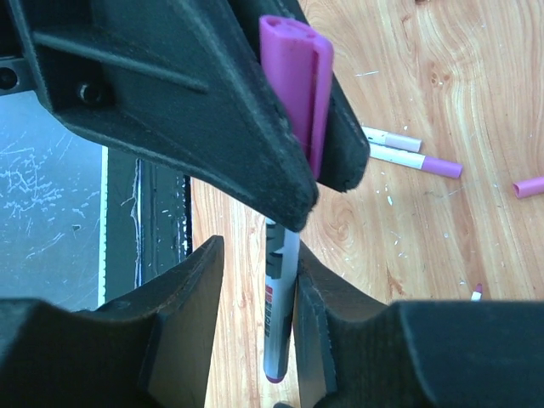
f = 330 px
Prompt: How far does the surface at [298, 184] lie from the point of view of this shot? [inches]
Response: 2.6 inches

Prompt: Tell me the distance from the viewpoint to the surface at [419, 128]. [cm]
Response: 30.2 centimetres

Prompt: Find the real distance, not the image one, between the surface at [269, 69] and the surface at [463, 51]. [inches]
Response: 12.5 inches

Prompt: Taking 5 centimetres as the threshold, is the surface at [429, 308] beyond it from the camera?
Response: nope

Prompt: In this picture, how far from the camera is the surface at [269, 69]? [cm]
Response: 6.5 centimetres

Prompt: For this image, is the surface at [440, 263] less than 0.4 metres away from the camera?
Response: yep

